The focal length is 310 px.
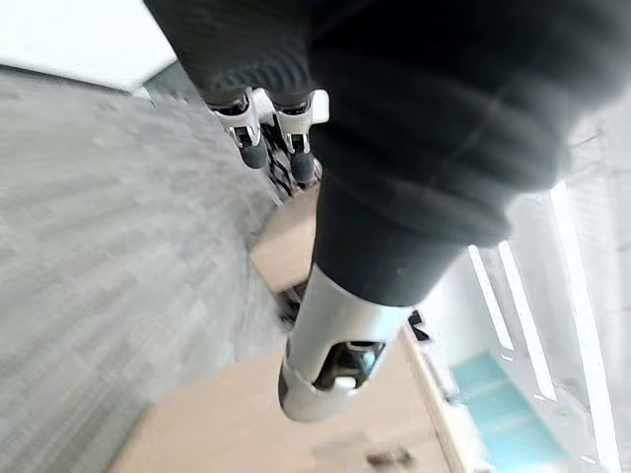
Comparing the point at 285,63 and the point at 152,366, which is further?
the point at 152,366

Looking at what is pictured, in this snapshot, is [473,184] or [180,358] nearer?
[473,184]

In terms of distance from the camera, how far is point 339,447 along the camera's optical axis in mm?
501

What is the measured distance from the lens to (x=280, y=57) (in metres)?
0.078

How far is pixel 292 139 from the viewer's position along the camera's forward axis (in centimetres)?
16.6

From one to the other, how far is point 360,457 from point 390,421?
2.84 inches

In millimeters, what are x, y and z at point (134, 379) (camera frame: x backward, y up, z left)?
(-895, -364, 540)

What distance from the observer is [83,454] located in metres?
0.691

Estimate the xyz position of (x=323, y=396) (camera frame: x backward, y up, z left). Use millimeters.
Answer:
(-104, -48, -1)

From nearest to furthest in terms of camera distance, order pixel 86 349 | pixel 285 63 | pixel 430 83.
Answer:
1. pixel 430 83
2. pixel 285 63
3. pixel 86 349

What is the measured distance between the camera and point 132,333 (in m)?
0.964

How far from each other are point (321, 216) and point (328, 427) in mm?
563

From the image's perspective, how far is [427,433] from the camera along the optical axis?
0.459 m

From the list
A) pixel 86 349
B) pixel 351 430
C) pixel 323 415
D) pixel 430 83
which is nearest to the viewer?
pixel 430 83

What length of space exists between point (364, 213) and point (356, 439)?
0.534m

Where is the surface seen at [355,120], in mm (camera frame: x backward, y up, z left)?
(-63, 27, -7)

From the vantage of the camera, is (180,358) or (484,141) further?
(180,358)

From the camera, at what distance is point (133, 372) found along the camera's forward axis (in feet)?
2.959

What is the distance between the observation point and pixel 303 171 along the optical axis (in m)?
0.194

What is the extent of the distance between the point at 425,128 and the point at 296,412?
0.107 meters

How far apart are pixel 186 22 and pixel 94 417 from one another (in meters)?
0.960

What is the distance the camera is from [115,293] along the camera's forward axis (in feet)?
3.202

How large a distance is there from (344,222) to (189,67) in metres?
0.065
